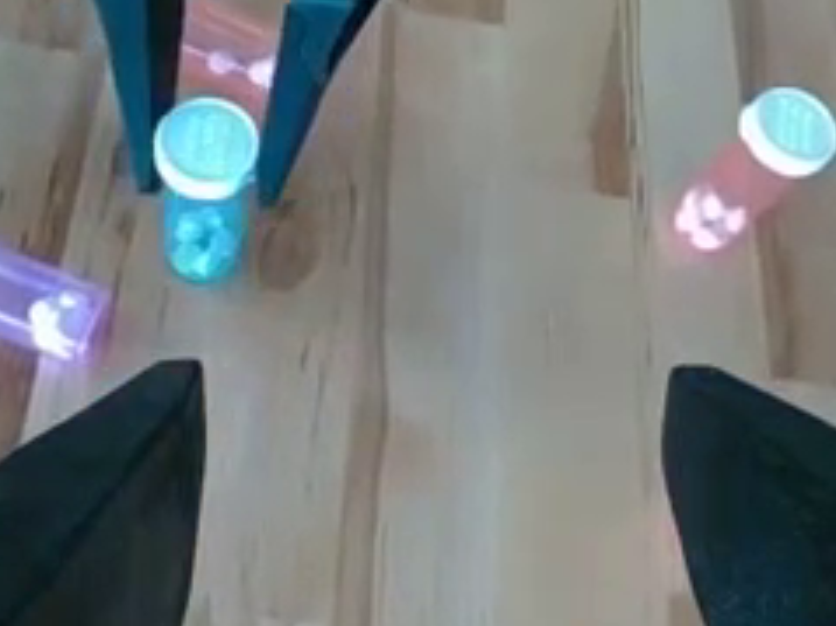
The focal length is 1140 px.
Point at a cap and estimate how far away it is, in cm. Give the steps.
Pixel: (211, 138)
Endpoints: (155, 148), (257, 148)
Apparent size = 257 − 155 = 102 px
Actual size ≈ 2.6 cm
Distance from the camera = focal length × actual size / apparent size = 1140 × 2.6 / 102 = 29.1 cm
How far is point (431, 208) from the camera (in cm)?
36.3
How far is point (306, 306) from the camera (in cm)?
33.9
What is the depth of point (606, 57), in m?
0.406
